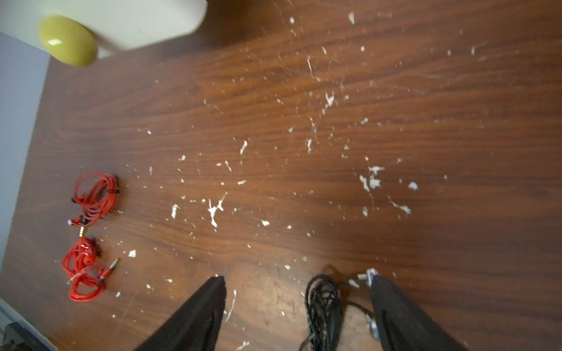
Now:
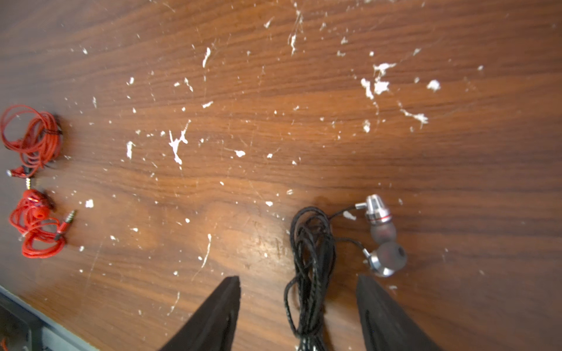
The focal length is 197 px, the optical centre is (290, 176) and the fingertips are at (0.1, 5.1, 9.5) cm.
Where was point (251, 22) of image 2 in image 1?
[278, 127]
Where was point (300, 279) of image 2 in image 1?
[312, 339]
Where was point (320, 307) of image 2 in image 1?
out of view
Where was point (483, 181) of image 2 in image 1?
[457, 263]
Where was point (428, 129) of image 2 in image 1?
[412, 218]
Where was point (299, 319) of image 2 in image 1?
out of view
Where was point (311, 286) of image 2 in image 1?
[322, 347]
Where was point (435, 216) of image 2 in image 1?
[423, 289]
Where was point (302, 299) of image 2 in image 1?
out of view
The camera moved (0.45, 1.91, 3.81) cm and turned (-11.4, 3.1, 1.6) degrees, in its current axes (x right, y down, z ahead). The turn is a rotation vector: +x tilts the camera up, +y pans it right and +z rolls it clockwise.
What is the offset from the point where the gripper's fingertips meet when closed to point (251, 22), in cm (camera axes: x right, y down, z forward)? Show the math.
In image 1: (278, 127)
Lens distortion: small, but non-square pixels can throw off triangulation
Depth by eye ≈ 13.3 cm
Right of the camera ≈ -2.7 cm
Down from the camera ≈ -9.8 cm
From the fingertips = (right, down, depth) - fingertips = (-2.7, -9.8, 13.3) - (0.1, 5.1, 9.5) = (-2.8, -14.9, 3.8) cm
If I closed now, would that point be between the fingertips? no
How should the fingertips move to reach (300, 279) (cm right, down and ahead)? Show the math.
In image 1: (312, 339)
Lens distortion: small
Corrected for the turn = (312, 339) rotated by (11.4, -3.1, -1.6) degrees = (303, 281)
Disparity in x = 303 - 300 = 3 px, too small to triangulate
Depth by eye ≈ 11.0 cm
Right of the camera ≈ 0.5 cm
Down from the camera ≈ 5.4 cm
From the fingertips = (right, down, depth) - fingertips = (0.5, 5.4, 11.0) - (0.1, 5.1, 9.5) = (0.4, 0.3, 1.5) cm
If I closed now, would that point be between the fingertips? maybe
